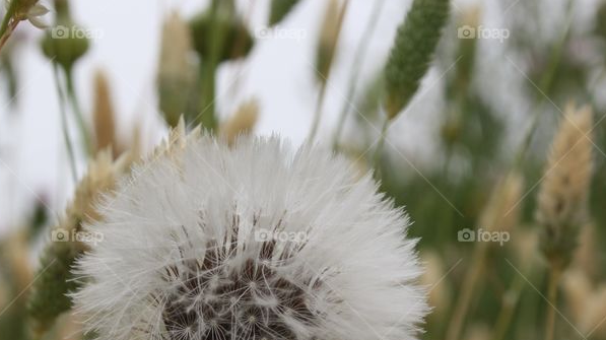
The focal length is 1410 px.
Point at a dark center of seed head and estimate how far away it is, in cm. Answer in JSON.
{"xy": [236, 316], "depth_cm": 17.4}
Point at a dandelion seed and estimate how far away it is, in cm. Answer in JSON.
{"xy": [252, 283], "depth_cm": 17.5}
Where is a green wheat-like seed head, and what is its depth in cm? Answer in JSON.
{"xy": [421, 29], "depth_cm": 22.4}
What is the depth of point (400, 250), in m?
0.177
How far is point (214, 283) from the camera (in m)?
0.175
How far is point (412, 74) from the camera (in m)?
0.228
